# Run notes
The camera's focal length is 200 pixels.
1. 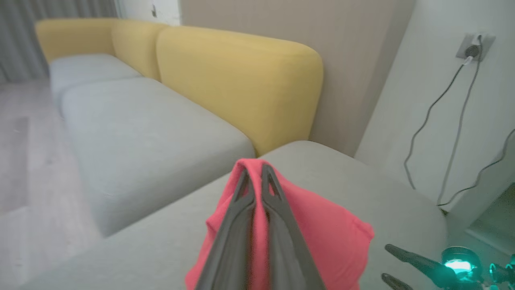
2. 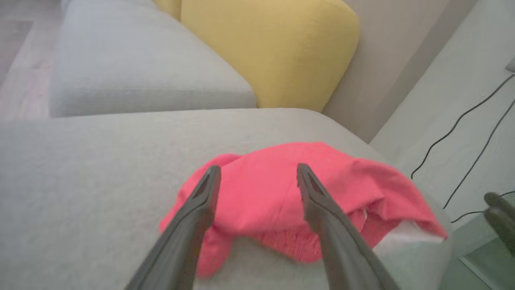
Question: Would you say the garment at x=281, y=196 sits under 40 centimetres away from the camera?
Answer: Yes.

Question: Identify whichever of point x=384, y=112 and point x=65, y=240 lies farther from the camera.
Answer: point x=384, y=112

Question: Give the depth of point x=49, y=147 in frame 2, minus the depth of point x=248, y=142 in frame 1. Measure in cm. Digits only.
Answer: -59.9

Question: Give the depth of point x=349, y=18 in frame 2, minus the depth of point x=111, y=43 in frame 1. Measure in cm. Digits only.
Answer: -147.4

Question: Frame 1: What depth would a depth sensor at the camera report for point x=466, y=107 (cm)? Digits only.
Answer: 73.4

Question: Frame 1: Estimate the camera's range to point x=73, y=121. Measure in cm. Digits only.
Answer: 83.3

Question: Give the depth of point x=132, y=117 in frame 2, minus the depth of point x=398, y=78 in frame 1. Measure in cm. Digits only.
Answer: -56.3

